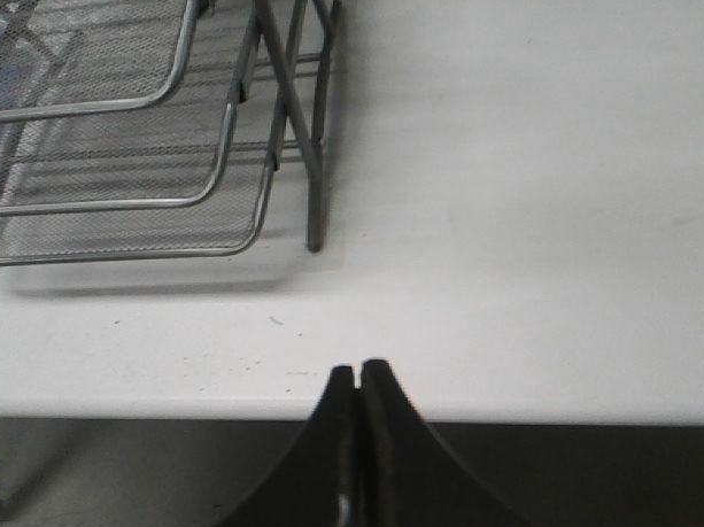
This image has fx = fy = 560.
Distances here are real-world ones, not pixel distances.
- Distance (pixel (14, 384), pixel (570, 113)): 440 mm.
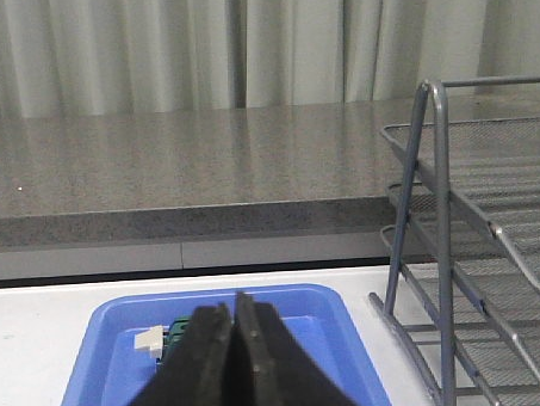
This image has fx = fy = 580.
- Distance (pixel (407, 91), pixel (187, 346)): 1274 mm.
